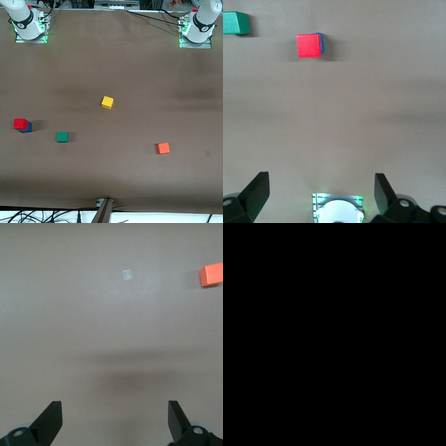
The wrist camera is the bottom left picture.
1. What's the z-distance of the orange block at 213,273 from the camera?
457 mm.
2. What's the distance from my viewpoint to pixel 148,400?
571 mm.
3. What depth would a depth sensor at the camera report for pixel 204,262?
493 mm.
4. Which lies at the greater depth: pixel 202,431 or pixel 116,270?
Pixel 116,270.
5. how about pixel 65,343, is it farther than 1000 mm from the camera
No.
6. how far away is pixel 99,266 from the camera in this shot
544 mm.
